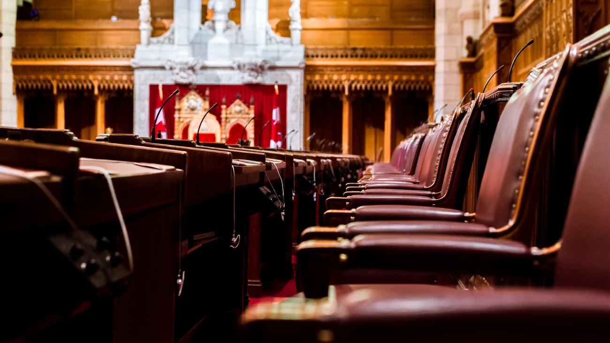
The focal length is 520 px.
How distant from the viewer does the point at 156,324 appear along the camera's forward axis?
1.47 meters

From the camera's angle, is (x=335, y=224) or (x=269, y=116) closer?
(x=335, y=224)

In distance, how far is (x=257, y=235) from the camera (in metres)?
3.01

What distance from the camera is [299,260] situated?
95 cm

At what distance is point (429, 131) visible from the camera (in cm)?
394

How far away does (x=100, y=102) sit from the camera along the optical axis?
42.6ft

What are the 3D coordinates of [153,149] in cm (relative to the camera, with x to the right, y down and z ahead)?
(-37, -5, 128)

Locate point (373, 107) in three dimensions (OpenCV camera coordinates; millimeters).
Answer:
(1846, -1732, 13875)

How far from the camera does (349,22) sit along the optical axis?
13.1 metres

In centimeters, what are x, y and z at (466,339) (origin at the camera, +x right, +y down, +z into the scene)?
(16, 16, 50)

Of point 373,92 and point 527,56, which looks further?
point 373,92

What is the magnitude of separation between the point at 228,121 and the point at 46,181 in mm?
10867

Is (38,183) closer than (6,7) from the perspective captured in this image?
Yes

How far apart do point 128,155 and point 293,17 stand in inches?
449

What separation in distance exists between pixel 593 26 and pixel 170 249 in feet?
15.3

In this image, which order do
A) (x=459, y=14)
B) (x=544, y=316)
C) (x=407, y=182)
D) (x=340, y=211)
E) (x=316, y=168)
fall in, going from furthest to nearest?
(x=459, y=14), (x=316, y=168), (x=407, y=182), (x=340, y=211), (x=544, y=316)

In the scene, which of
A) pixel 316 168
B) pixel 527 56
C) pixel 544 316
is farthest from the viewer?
pixel 527 56

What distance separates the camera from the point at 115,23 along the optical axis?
43.4ft

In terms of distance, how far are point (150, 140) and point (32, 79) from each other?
1209 centimetres

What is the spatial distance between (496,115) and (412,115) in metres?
11.9

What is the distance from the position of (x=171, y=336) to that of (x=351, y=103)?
11.9 metres

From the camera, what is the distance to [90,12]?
13.9m

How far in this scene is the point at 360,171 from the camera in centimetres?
820
